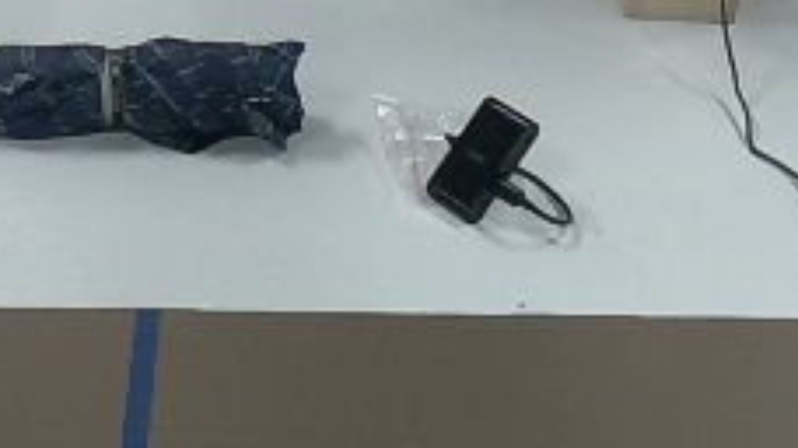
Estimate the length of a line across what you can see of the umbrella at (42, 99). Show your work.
Real size ~ 5.8 cm
Edges: (41, 137), (44, 46)
Size in the image = sqrt((44 - 41)**2 + (137 - 46)**2) = 91 px
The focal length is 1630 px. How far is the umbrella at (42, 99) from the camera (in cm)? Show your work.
Depth = focal length * real size / size in the image = 1630 * 5.8 / 91 = 103.9 cm
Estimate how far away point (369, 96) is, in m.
1.14
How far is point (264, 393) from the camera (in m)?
0.67
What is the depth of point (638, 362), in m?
0.73
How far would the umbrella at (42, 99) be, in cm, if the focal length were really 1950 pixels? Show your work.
Depth = focal length * real size / size in the image = 1950 * 5.8 / 91 = 124.3 cm
